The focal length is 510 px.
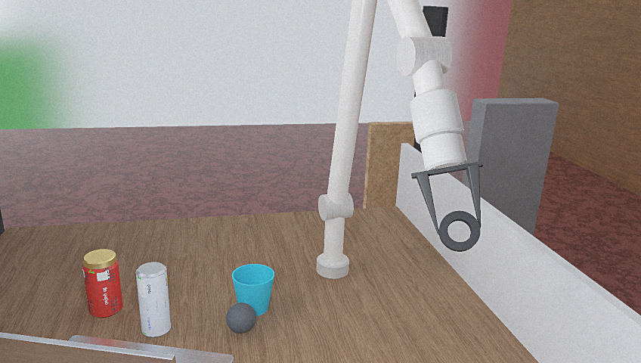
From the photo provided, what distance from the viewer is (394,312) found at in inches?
41.76

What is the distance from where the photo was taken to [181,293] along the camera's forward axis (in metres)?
1.099

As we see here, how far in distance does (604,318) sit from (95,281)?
875mm

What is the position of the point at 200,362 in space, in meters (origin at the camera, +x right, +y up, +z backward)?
(-0.205, -0.310, -0.881)

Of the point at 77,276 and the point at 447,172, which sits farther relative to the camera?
the point at 77,276

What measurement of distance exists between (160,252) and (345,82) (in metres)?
0.636

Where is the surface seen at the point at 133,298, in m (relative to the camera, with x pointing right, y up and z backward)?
(-0.391, -0.244, -1.077)

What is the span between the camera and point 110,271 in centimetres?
98.3

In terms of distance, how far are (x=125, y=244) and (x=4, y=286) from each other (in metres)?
0.280

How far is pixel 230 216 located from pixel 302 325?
55.4cm

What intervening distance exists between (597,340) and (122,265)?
979 mm

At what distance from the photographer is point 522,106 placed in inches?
87.67

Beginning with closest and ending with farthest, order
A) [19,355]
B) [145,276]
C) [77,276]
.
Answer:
[19,355], [145,276], [77,276]

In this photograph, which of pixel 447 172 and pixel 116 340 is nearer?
pixel 447 172

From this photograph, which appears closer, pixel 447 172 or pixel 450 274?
pixel 447 172

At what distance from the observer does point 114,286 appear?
3.277 ft

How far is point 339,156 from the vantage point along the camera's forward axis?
1.065 m

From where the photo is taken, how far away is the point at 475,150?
7.505 feet

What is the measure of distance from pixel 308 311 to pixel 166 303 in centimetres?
28.3

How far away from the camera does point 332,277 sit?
3.844ft

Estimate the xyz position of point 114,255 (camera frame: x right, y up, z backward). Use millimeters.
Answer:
(-399, -143, -996)

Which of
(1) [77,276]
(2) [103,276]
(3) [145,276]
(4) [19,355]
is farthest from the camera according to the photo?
(1) [77,276]

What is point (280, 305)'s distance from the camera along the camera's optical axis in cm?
107.2
